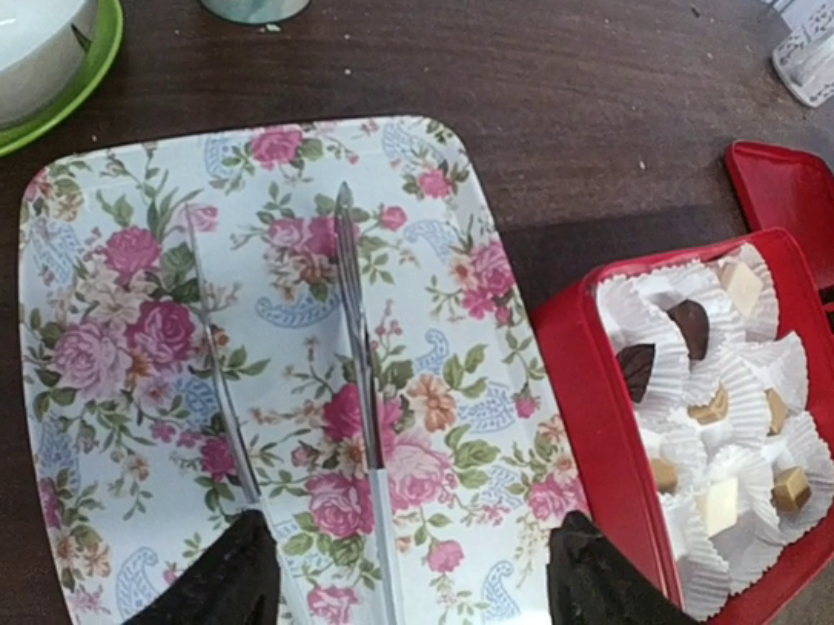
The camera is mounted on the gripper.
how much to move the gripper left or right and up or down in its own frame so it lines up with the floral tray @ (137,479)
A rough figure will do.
Go 0.10 meters left and 0.06 meters down.
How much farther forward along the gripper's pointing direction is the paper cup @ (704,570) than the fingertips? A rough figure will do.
Estimated 0.06 meters.
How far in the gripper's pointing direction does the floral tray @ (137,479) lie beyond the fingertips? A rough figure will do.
0.06 meters along the approach axis.
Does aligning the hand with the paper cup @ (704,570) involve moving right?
Yes
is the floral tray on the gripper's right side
No
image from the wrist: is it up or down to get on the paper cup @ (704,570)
Move down in the image.
